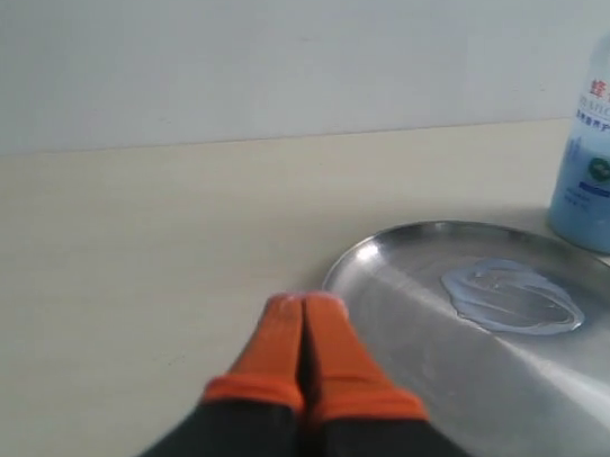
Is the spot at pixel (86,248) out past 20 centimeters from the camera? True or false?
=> True.
